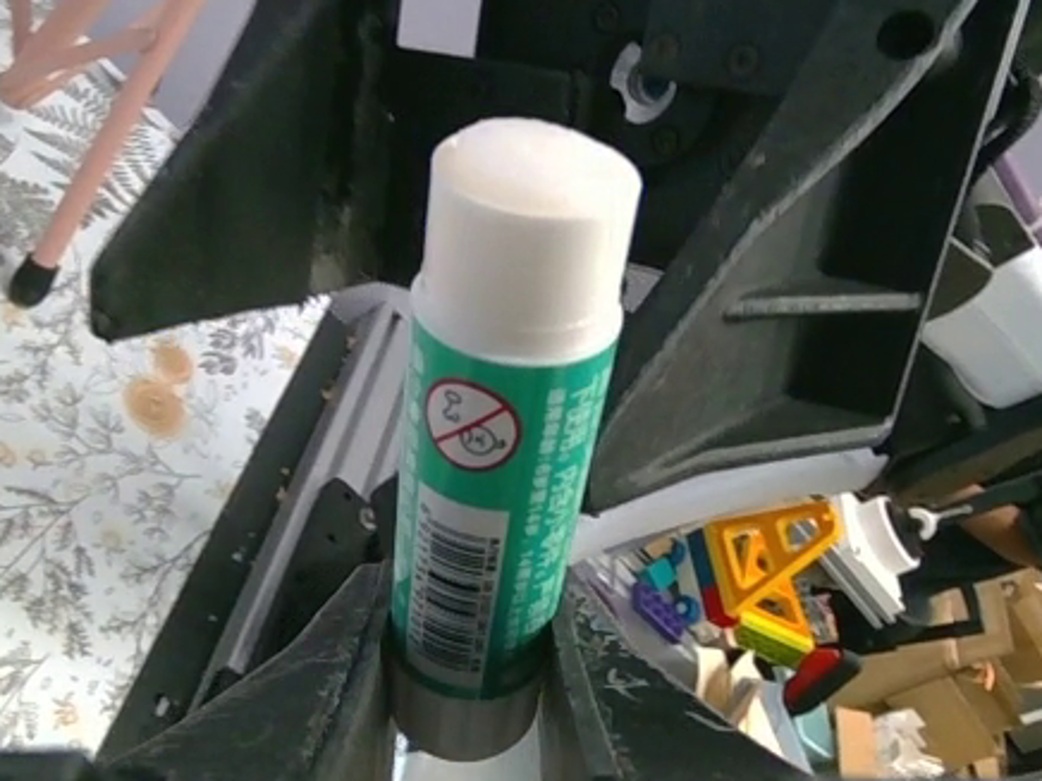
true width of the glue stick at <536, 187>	2 cm.
